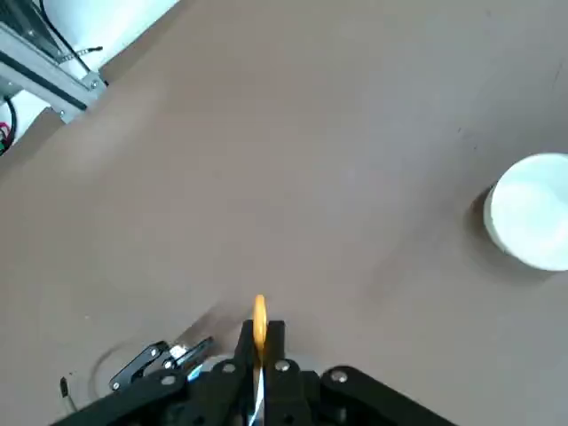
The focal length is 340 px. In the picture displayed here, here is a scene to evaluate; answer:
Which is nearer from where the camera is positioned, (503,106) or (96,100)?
(503,106)

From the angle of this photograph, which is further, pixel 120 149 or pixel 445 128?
pixel 120 149

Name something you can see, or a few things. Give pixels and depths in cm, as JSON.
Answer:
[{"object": "brush", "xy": [260, 321], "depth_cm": 14.3}]

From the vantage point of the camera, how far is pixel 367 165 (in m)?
0.424

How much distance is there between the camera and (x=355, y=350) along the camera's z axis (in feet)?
1.322

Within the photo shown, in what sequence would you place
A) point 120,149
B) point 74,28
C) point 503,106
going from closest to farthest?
point 503,106 → point 120,149 → point 74,28

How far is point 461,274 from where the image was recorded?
399mm

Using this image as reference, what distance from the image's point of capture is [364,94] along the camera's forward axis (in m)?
0.434

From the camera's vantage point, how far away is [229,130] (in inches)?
17.60

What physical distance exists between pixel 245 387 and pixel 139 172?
0.403m

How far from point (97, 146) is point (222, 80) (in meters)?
0.192

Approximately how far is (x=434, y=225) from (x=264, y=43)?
320mm

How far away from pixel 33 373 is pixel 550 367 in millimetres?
622

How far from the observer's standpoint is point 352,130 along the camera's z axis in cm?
43.1

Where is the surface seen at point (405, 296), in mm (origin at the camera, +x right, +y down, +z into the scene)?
(141, 97, 403)

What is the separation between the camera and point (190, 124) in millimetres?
453

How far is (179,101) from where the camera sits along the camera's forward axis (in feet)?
1.502

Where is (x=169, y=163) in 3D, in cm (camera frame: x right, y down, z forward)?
(-15.3, -6.7, 45.1)
